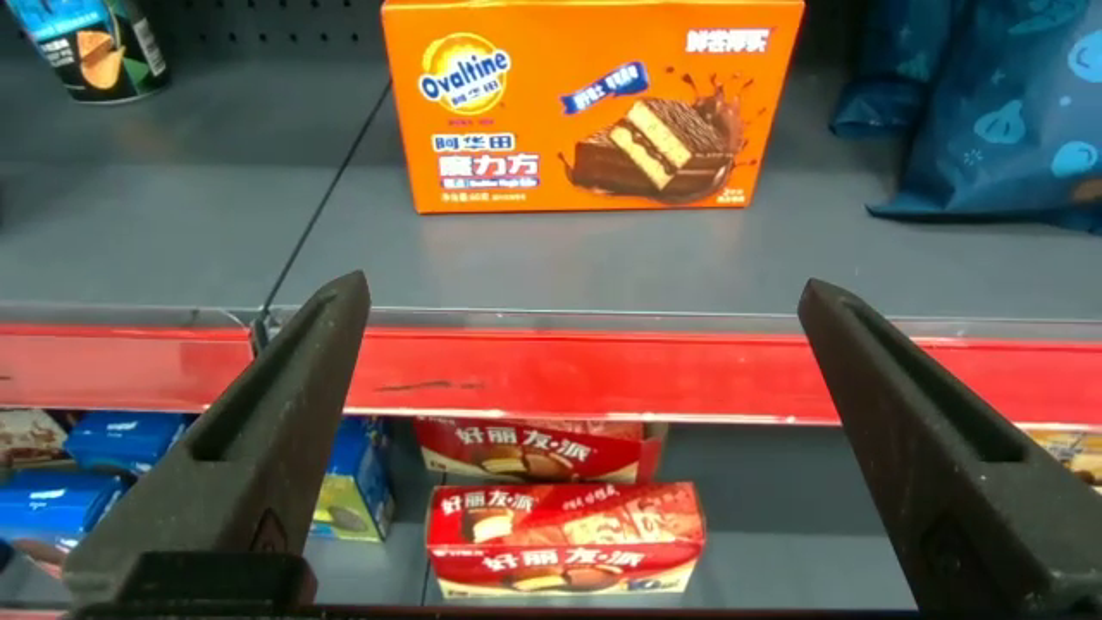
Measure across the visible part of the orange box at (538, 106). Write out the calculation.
Real size ≈ 17.0 cm
Edges: (398, 106), (775, 106)
Size in pixels = 775 - 398 = 377 px
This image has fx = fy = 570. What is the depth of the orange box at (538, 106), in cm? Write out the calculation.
Depth = focal length × real size / size in pixels = 570 × 17.0 / 377 = 25.7 cm
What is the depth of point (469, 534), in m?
0.475
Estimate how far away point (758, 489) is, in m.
0.604
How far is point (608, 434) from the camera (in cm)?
54.2
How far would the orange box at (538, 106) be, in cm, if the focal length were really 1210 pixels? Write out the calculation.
Depth = focal length × real size / size in pixels = 1210 × 17.0 / 377 = 54.6 cm
